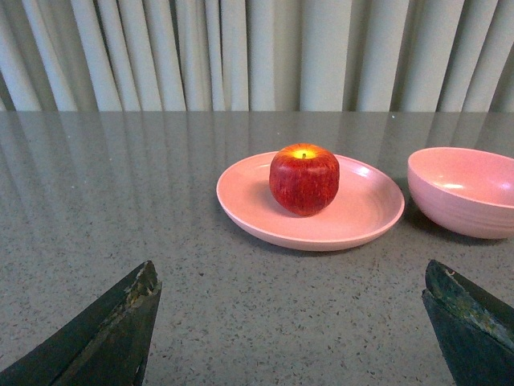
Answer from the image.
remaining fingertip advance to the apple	18.9 centimetres.
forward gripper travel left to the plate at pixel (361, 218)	19.9 centimetres.
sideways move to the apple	Right 3.6 centimetres.
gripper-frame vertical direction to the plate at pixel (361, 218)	Down.
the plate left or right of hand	Right.
